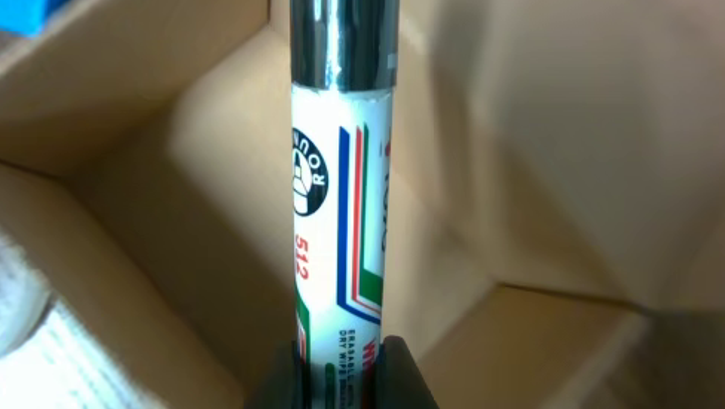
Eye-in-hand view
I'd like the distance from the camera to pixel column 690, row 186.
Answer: About 18.4 centimetres.
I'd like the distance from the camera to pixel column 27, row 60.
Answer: About 13.0 centimetres.
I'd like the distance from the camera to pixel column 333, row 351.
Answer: About 7.6 centimetres.
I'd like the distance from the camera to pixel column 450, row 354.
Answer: About 23.2 centimetres.
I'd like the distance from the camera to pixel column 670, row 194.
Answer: About 17.9 centimetres.
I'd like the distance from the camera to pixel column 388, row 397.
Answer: About 6.9 centimetres.
